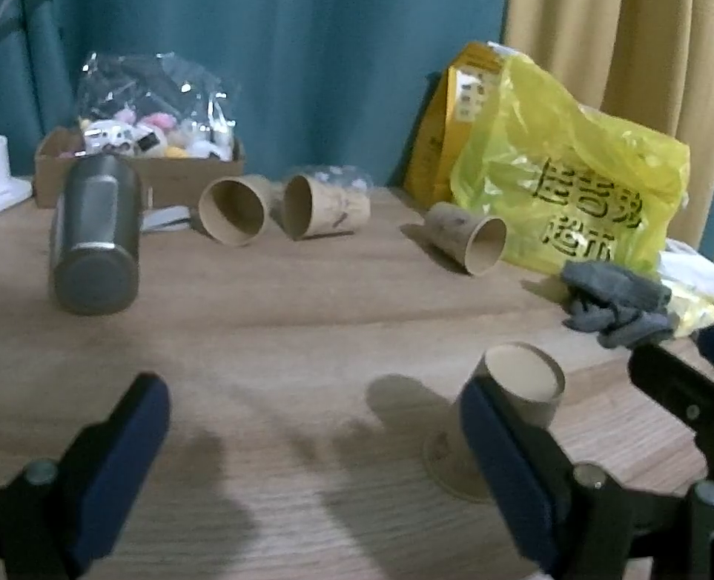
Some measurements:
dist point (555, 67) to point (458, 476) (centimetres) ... 71
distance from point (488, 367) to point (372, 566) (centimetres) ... 12
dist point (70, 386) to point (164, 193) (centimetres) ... 29
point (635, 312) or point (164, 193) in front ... point (635, 312)
